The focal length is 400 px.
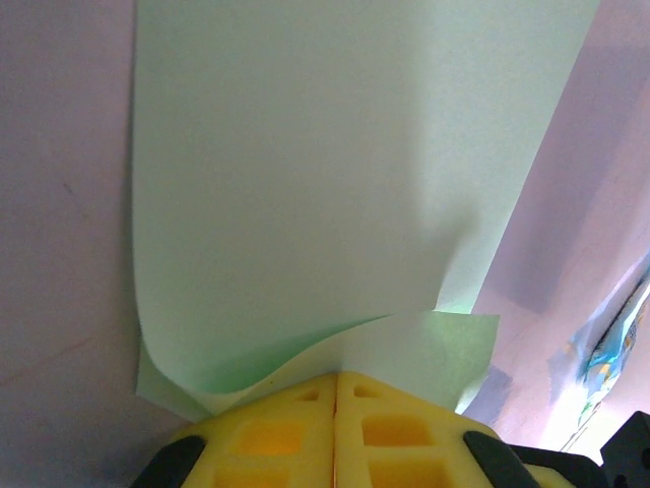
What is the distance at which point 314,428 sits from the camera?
6.6 cm

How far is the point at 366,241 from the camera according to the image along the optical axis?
81 millimetres

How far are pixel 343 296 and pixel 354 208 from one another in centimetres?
1.9

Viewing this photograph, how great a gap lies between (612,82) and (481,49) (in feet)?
0.289

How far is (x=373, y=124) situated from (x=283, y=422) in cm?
5.4

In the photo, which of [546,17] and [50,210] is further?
[546,17]

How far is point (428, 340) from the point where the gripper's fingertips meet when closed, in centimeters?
3.3

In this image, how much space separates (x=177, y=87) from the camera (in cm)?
4.7

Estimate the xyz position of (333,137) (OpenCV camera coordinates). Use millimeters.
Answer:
(1, -17, 65)

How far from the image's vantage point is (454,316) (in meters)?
0.116

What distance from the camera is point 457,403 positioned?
12.3 cm

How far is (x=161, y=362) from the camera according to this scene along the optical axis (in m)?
0.061

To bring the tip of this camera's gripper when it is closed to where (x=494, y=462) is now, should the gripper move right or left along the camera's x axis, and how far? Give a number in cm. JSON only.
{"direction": "right", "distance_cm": 2.2}

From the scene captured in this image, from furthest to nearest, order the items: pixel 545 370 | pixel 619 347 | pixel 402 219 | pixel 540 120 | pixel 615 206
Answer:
pixel 619 347 > pixel 545 370 > pixel 615 206 > pixel 540 120 > pixel 402 219

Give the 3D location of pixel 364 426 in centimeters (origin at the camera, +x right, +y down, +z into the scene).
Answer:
(0.7, 3.2, 6.9)

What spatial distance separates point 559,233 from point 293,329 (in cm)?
13.2

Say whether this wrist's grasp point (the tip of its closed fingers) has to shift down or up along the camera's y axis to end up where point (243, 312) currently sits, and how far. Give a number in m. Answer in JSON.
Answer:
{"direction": "up", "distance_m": 0.023}

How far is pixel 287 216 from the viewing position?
66mm

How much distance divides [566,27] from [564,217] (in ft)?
0.257

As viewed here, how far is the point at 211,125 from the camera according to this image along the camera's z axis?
0.168 feet

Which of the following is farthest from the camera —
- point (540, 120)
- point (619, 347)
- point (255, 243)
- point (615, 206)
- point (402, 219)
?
point (619, 347)

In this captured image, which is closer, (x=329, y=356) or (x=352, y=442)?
(x=352, y=442)

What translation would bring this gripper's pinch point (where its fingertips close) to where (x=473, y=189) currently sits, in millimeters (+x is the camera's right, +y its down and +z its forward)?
(35, -48, 6)

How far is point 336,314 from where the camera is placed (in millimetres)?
84

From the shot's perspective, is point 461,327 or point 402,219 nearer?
point 402,219

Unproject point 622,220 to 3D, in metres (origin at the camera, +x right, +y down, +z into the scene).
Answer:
(0.167, -0.013, 0.223)

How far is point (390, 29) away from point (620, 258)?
27.4 cm
